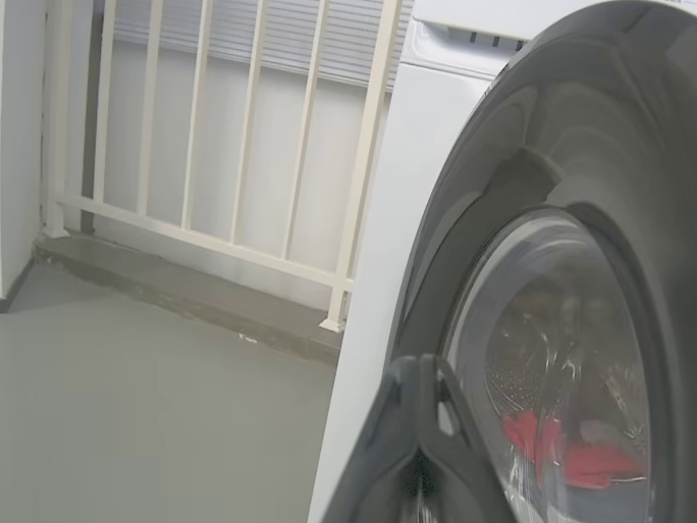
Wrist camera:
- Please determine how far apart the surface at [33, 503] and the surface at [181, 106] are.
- 94.5cm
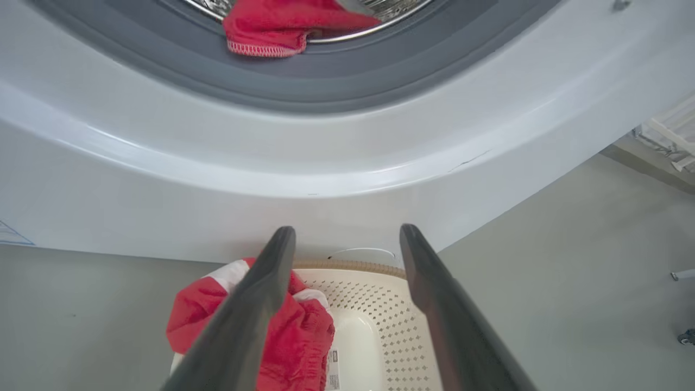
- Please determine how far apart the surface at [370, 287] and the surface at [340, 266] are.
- 5.4cm
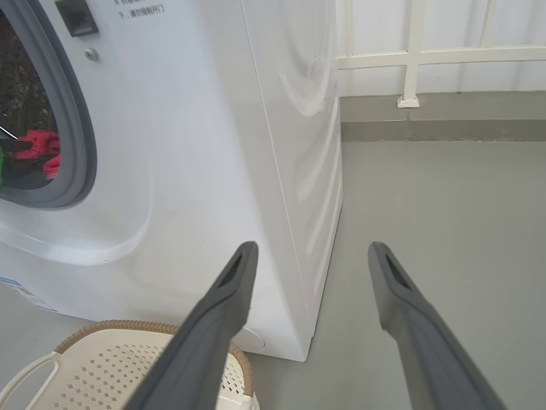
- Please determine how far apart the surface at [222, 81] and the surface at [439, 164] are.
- 75.7cm
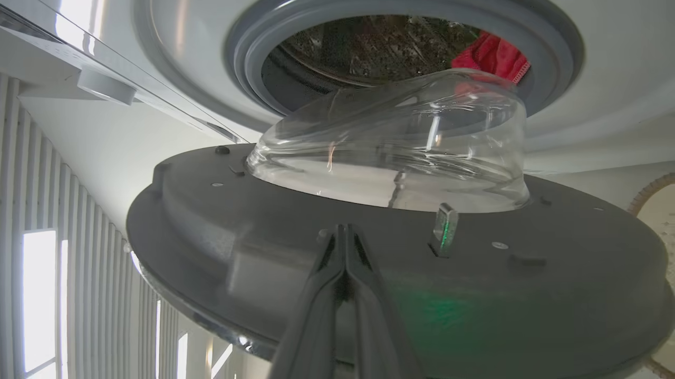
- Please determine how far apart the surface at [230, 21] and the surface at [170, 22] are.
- 4.4cm
